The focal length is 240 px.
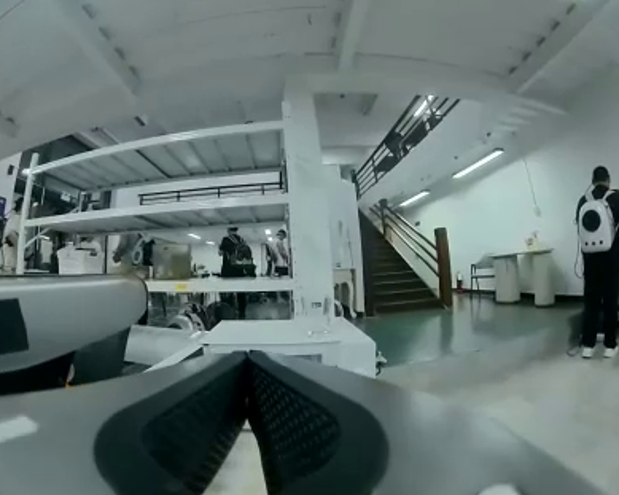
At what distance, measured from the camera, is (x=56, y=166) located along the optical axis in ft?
3.38

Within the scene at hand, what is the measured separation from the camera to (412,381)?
1604mm

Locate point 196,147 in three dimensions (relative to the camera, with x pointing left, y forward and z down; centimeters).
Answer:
(67.9, 129.5, -62.5)

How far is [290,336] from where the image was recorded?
2.001 feet

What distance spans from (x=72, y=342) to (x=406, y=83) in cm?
256.7

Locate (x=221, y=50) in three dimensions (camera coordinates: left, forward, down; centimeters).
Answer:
(65.0, 154.4, -165.4)

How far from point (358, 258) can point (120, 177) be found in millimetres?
3197

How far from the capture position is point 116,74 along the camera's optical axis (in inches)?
50.12

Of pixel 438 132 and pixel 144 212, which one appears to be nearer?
pixel 144 212

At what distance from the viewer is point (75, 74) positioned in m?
1.19

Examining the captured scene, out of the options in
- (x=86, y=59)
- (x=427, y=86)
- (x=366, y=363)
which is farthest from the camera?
(x=427, y=86)

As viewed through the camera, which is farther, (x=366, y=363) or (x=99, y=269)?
(x=99, y=269)

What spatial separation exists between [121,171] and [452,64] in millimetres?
3159

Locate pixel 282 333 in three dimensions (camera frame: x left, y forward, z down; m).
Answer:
(0.069, 0.645, 0.238)

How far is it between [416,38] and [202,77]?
190.0cm

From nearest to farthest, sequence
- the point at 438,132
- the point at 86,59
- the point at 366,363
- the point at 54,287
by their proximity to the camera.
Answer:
the point at 54,287
the point at 366,363
the point at 86,59
the point at 438,132

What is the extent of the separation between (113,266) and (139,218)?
1.747 ft

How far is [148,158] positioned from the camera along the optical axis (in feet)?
4.28

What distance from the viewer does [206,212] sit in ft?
4.33

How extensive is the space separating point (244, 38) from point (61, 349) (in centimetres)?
225.5

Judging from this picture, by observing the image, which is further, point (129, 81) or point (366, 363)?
point (129, 81)

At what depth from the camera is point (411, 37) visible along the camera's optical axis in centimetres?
163.1

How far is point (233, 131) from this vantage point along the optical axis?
116.1 centimetres
